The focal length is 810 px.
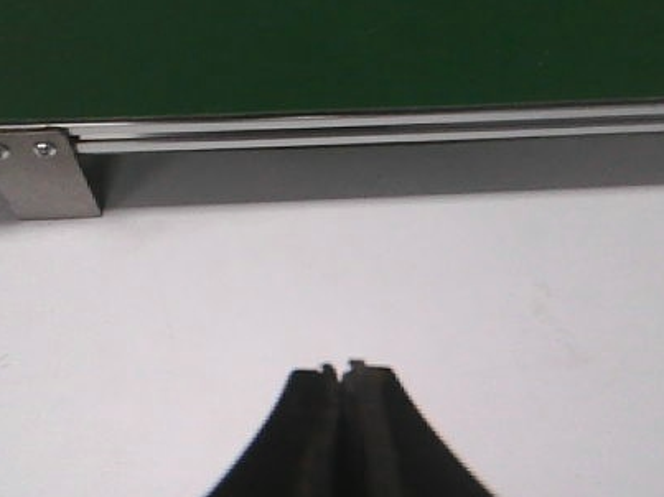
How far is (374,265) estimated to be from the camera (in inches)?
13.48

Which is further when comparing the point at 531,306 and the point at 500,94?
the point at 531,306

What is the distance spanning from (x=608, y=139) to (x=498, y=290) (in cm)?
9.5

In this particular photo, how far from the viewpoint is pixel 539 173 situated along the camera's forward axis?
364 mm

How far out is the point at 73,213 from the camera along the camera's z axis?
336 mm

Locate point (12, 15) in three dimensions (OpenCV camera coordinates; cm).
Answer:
(-11.5, -8.4, 29.3)

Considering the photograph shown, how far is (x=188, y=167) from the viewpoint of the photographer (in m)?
0.354

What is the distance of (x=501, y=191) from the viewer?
360 millimetres

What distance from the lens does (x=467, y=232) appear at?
13.81 inches

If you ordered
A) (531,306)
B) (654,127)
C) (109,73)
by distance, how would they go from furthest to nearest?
1. (531,306)
2. (654,127)
3. (109,73)

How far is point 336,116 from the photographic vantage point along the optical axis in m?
0.287

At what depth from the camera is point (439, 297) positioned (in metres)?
0.339

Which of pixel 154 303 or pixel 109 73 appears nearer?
pixel 109 73

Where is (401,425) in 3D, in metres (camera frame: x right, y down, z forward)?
(0.008, 0.022, 0.099)

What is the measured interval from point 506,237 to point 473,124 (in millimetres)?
71

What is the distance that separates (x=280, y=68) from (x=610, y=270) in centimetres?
16.7

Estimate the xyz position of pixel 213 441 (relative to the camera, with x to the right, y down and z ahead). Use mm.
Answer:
(-45, 74, 310)

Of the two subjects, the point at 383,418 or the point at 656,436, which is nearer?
the point at 383,418

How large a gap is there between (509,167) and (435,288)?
7.0cm

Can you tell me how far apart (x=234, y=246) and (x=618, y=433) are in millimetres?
173

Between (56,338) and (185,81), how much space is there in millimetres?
115

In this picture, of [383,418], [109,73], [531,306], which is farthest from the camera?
[531,306]

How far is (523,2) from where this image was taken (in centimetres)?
31.0
